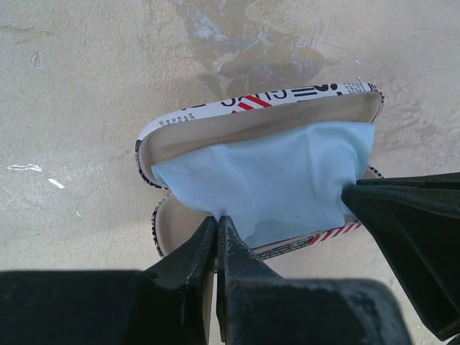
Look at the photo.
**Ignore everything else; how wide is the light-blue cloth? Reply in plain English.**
Best guess: 0.061 m.

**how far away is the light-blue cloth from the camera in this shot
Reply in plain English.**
Estimated at 0.164 m.

